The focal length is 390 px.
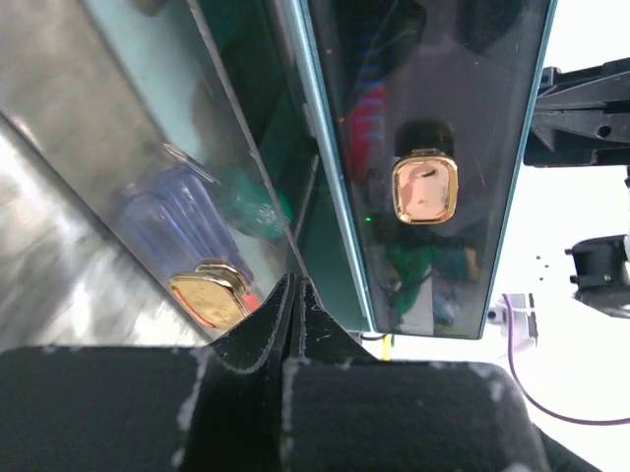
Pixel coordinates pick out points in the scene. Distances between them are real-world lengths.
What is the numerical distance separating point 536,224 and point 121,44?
75.0 cm

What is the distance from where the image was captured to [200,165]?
216mm

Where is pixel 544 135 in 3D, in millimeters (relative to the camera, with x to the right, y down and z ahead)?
(172, -77, 284)

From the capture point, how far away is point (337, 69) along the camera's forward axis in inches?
5.74

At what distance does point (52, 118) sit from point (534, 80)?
0.17 metres

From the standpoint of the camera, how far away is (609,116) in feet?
0.82

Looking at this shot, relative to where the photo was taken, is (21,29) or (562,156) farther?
(562,156)

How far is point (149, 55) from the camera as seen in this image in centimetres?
17.3

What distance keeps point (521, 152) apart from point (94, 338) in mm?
186

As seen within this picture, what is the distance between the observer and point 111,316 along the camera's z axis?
0.16 meters

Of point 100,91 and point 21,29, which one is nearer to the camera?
point 21,29

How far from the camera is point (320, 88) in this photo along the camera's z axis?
0.494 feet

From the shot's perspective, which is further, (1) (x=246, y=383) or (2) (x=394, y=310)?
(2) (x=394, y=310)

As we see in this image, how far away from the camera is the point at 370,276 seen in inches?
9.83

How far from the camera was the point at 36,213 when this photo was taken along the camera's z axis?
0.13 metres

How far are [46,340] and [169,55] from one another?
0.14 meters

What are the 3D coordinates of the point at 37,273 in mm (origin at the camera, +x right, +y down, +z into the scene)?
(-93, 12, 128)

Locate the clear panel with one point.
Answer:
[433, 109]
